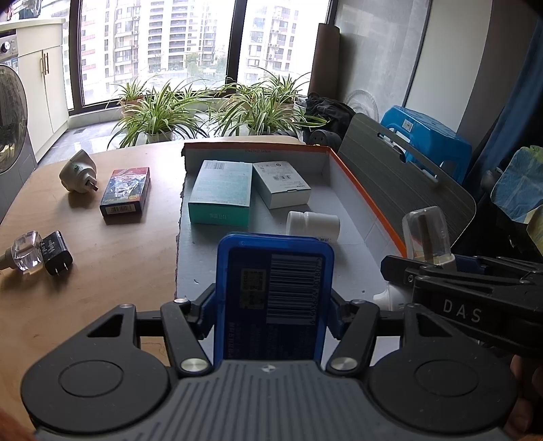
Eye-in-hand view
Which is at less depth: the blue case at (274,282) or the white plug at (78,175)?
The blue case
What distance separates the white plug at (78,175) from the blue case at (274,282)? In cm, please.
34 centimeters
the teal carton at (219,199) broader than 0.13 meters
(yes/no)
No
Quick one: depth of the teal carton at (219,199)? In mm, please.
277 millimeters
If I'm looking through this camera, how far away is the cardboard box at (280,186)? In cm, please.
32 centimeters
